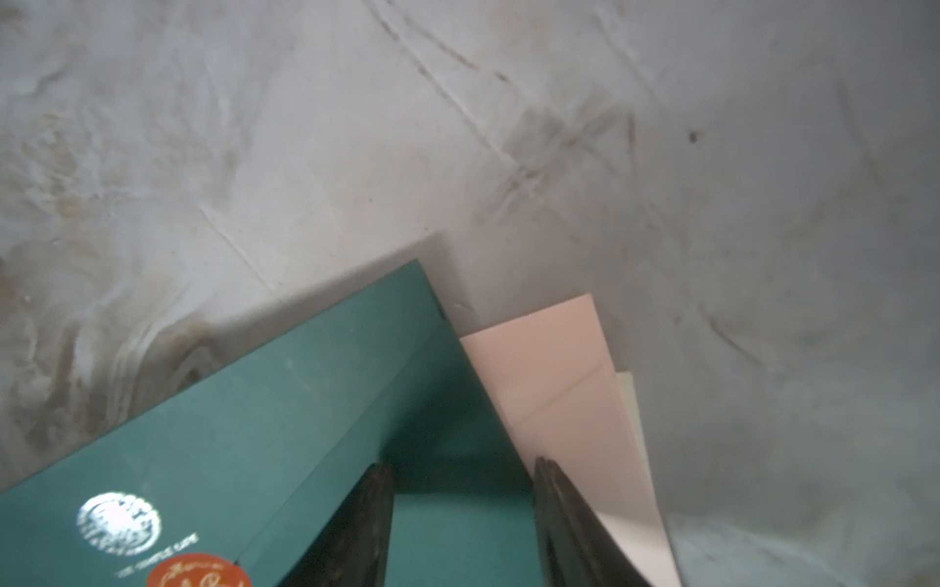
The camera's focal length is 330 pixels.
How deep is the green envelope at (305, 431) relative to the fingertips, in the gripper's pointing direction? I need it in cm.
0.5 centimetres
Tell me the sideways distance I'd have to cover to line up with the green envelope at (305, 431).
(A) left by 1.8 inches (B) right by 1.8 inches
A
